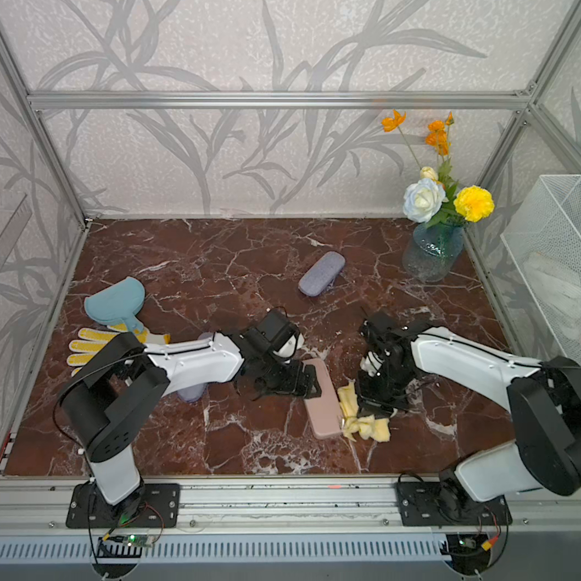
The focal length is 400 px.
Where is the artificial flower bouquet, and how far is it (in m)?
(451, 208), 0.862 m
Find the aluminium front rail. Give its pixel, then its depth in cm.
(207, 508), 76.8 cm
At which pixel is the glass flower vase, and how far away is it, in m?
(431, 250), 1.009 m
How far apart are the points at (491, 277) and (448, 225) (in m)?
0.315
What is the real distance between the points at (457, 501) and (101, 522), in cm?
61.6
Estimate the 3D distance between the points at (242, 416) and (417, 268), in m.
0.615
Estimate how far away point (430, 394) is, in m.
0.893
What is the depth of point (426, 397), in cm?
88.6
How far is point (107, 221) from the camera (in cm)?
123.5
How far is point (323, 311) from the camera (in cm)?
102.6
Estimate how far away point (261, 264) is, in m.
1.126
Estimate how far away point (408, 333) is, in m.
0.659
